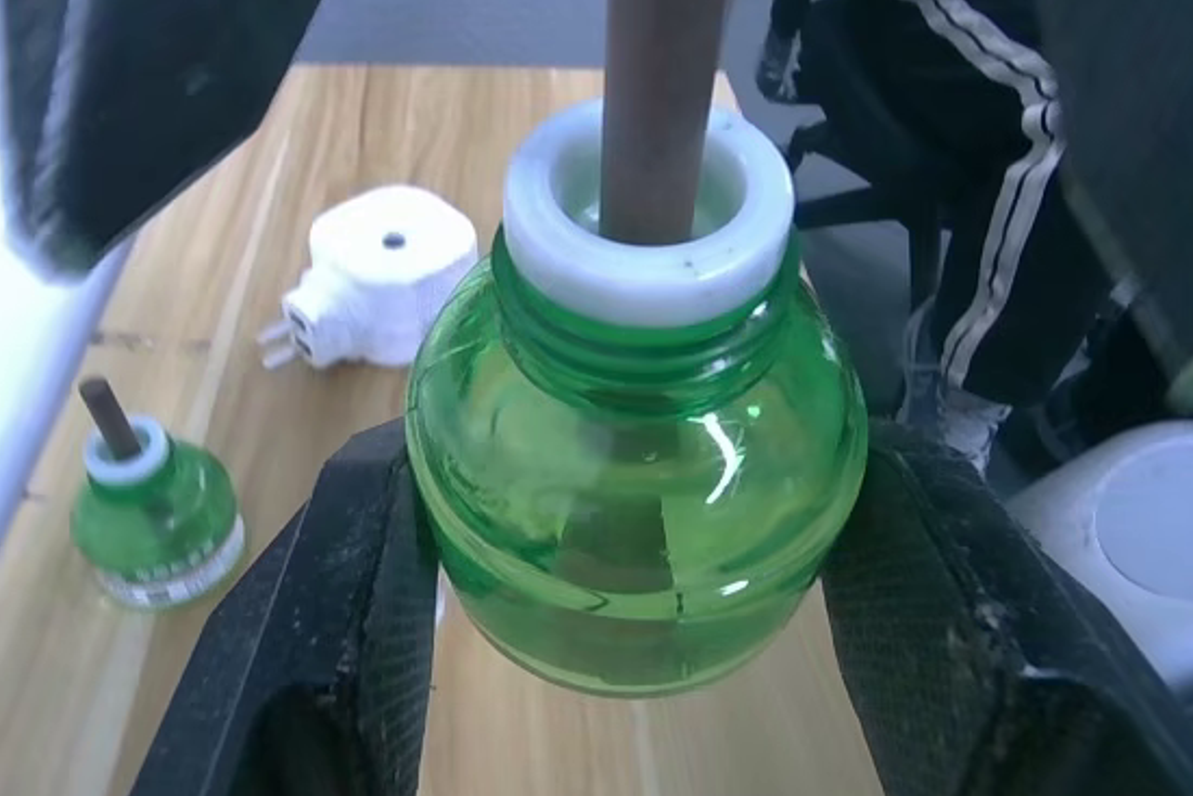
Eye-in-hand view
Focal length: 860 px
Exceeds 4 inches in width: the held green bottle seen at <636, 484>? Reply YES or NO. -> NO
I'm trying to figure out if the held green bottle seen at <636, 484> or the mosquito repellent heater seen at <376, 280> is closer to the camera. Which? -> held green bottle
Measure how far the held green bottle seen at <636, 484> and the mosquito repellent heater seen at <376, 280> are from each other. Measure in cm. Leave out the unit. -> 23.6
